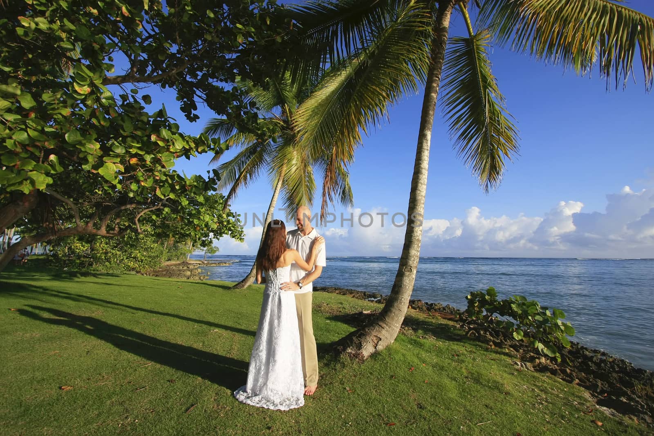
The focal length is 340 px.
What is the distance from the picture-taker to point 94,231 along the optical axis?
17.5 ft

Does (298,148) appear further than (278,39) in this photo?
Yes

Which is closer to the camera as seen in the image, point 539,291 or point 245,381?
point 245,381

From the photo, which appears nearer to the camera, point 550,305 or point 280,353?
point 280,353

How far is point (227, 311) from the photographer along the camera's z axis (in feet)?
27.9

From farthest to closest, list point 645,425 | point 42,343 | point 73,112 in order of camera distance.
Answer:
point 42,343
point 645,425
point 73,112

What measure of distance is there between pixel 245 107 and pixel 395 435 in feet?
15.1

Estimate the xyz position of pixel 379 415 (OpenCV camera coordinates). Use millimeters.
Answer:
(552, 2073, 3525)

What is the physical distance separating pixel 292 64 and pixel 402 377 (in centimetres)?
509

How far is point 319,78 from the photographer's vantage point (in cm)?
623

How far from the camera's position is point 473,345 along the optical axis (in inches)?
248

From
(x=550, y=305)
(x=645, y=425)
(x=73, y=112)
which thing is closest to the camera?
(x=73, y=112)

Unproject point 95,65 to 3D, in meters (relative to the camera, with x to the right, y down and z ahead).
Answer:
(-2.27, -1.49, 3.29)

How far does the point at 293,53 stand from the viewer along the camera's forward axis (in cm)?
538

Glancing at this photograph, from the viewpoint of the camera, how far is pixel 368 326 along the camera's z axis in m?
5.21

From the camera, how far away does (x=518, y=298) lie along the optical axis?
6.93m

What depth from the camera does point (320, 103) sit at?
5.67m

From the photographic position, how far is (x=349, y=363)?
4.68m

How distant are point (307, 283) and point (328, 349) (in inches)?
70.8

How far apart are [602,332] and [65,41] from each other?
13.8 meters

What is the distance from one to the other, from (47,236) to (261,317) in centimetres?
369

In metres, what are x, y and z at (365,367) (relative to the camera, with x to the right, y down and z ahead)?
(0.53, 2.06, 4.61)

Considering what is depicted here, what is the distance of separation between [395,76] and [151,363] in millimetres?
5690
